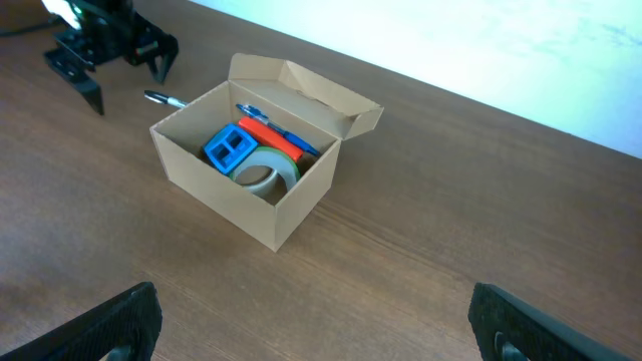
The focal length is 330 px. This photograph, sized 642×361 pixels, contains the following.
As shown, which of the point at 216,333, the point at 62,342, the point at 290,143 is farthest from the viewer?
the point at 290,143

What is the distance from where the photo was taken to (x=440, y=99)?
666mm

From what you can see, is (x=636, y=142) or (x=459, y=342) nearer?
(x=459, y=342)

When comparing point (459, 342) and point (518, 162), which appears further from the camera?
point (518, 162)

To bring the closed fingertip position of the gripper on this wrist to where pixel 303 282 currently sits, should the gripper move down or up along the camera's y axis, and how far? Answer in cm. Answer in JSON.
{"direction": "down", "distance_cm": 9.0}

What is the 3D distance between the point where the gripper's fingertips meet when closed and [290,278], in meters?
0.315

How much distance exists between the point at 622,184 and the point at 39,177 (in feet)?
3.051

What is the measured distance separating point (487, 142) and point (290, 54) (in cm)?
44.0

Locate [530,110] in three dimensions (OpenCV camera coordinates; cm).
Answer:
(42.4, -13.7, 64.6)

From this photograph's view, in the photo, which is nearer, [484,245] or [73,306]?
[73,306]

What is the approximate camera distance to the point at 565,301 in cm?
41.7

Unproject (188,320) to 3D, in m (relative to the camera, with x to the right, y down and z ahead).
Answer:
(-0.142, 0.154, 0.354)

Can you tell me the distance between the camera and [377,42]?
0.686 metres

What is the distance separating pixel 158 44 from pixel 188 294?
12.31 inches

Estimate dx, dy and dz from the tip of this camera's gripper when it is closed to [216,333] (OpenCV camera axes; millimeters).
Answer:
(-110, 131, 254)

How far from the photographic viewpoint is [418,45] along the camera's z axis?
0.654 metres

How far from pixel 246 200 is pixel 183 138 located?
152 mm

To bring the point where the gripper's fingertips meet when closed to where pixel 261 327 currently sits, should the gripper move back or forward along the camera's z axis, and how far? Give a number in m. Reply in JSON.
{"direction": "forward", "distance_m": 0.264}

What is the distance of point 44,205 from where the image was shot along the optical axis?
0.421 m

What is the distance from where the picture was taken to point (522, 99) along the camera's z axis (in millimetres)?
639

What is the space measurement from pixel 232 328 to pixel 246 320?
1.7cm

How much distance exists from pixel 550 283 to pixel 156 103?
66.5 centimetres

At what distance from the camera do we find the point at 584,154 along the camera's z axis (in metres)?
0.608

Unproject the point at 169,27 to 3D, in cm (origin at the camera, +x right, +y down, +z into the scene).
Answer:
(-33.5, -34.1, 72.6)

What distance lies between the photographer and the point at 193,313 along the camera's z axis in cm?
36.0

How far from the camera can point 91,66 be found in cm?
36.5

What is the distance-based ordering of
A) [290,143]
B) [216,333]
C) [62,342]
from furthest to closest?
[290,143] > [216,333] > [62,342]
